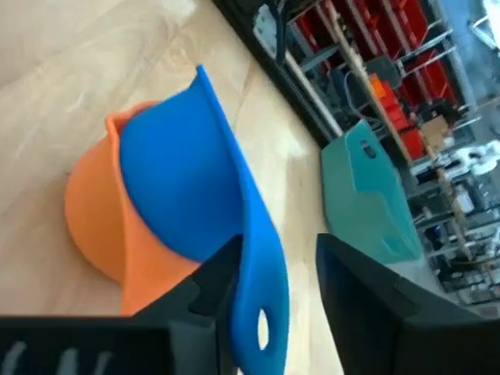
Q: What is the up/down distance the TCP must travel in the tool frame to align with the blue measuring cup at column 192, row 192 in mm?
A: Estimate: 16 mm up.
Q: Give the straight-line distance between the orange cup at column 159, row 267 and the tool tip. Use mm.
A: My estimate: 44 mm.
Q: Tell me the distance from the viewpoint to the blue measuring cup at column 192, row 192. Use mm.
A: It's about 112 mm away.
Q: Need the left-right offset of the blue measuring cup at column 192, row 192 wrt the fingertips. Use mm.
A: Best guess: 29 mm to the left.
